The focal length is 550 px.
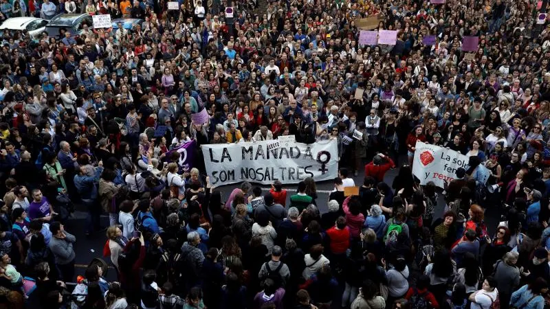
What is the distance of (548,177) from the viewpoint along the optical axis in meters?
9.80

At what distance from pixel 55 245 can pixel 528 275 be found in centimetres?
675

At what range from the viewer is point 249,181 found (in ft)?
40.1

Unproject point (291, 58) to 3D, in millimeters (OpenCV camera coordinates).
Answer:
(511, -3058, 17297)

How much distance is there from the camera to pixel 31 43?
16766 mm

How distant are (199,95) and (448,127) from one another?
6.12 metres

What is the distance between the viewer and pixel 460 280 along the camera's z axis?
7414 millimetres

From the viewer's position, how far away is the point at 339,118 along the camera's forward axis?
1289 centimetres

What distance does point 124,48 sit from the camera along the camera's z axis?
1758 centimetres

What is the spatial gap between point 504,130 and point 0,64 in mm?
13013

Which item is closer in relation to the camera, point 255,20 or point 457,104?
point 457,104

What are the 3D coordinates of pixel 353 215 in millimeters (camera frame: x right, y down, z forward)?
(1224, 946, 8492)

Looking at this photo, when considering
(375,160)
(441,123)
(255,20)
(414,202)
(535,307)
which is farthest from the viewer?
(255,20)

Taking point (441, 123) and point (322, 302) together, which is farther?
point (441, 123)

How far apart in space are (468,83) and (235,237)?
9.98 m

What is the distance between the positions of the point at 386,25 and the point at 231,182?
11.5 metres

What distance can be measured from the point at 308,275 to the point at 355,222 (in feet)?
4.35

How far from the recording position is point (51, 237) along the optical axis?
802 centimetres

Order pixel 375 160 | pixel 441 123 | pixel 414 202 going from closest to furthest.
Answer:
pixel 414 202 → pixel 375 160 → pixel 441 123

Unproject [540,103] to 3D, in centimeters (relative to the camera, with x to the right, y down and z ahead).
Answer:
(641, -124, 1318)

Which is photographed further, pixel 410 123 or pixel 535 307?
pixel 410 123

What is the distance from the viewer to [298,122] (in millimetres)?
12680

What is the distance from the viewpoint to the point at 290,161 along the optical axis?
12.2 metres
